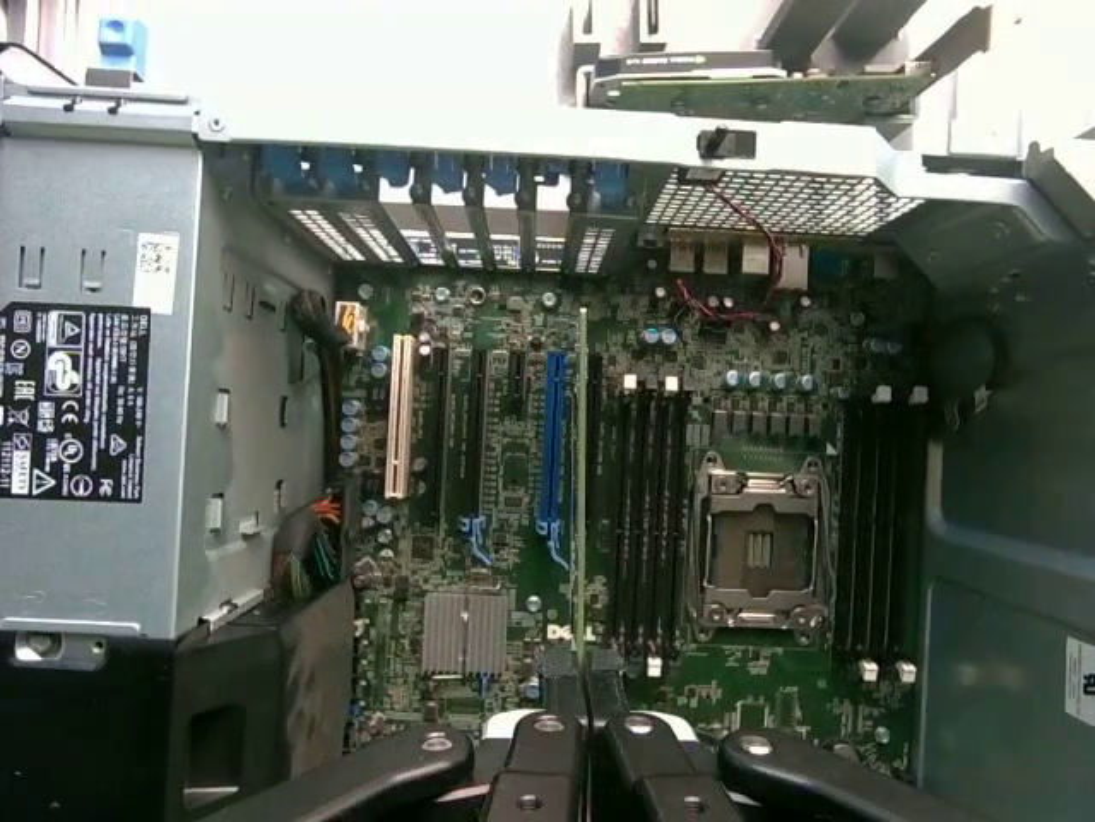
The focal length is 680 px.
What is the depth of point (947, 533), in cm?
35.2
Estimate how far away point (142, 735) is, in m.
0.216
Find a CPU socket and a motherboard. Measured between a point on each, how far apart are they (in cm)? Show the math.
CPU socket: at (755, 555), depth ≈ 36.6 cm
Motherboard: at (652, 463), depth ≈ 36.6 cm
Gap in the image plane ≈ 7.5 cm
Depth gap = 36.6 - 36.6 = 0.0 cm
Straight-line distance = sqrt(gap in the image plane^2 + depth gap^2) = sqrt(7.5^2 + 0.0^2) = 7.5 cm
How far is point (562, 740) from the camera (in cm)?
9.4
